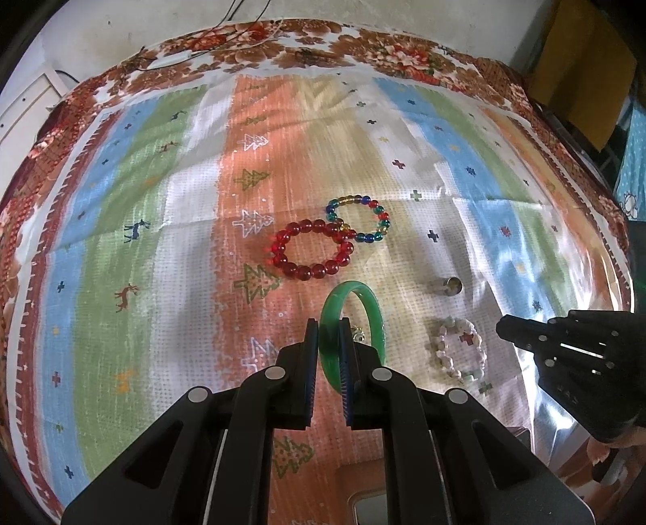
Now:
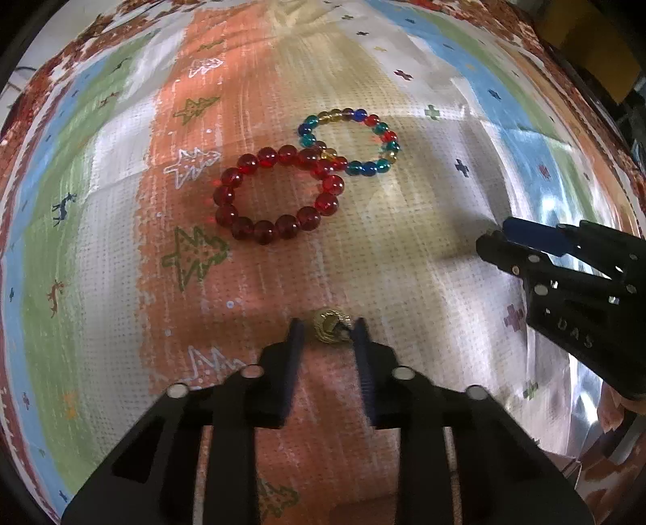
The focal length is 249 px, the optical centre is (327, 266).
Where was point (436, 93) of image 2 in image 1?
[421, 179]
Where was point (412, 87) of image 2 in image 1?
[403, 175]
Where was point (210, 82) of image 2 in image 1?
[260, 158]
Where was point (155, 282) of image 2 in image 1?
[228, 296]
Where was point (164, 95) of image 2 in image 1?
[225, 161]
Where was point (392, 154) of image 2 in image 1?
[384, 228]
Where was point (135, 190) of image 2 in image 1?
[209, 232]
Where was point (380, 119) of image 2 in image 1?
[379, 203]
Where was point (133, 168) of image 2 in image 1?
[205, 215]
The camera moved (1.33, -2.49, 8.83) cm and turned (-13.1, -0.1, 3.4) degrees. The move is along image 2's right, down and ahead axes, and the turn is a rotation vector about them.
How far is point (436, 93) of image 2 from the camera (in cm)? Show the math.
Match in image 1: (421, 179)
Lens distortion: too large to triangulate
Depth ≈ 17.7 cm
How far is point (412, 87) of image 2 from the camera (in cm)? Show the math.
Match in image 1: (403, 175)
Lens distortion: too large to triangulate
Depth ≈ 17.6 cm
